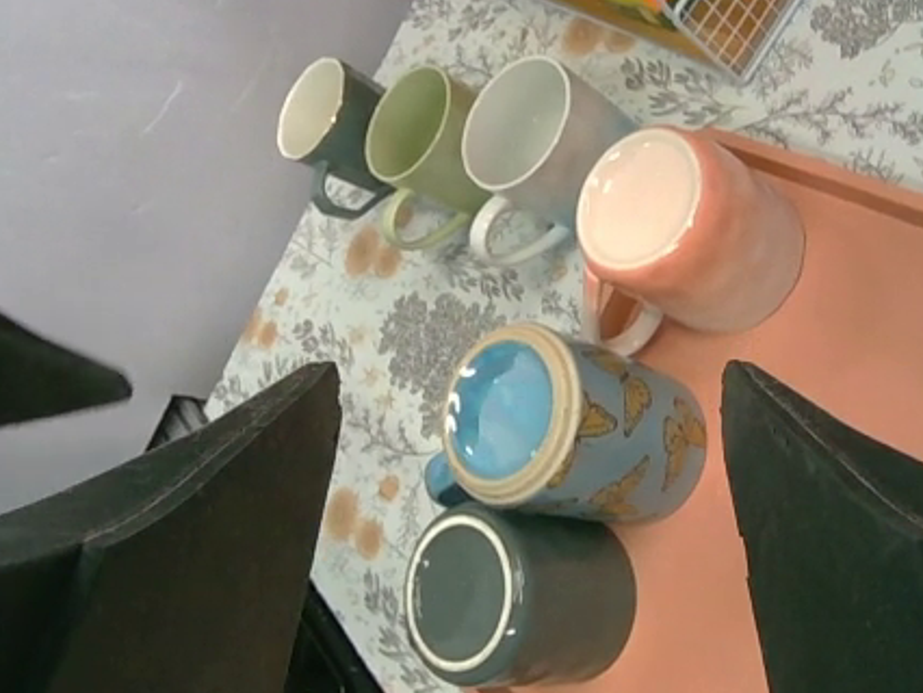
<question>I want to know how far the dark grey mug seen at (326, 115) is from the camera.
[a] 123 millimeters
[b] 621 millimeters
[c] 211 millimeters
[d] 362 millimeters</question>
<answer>b</answer>
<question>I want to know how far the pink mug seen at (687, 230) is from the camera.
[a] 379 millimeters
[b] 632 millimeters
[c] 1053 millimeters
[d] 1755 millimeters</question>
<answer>a</answer>
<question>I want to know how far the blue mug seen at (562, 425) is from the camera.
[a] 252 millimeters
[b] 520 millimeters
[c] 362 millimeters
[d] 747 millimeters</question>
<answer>c</answer>
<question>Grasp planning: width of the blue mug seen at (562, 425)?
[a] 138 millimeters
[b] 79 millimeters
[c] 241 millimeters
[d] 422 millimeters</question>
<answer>b</answer>
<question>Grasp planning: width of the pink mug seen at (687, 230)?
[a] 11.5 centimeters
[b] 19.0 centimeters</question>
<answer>a</answer>
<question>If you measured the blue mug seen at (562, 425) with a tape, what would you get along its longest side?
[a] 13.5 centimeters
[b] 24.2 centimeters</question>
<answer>a</answer>
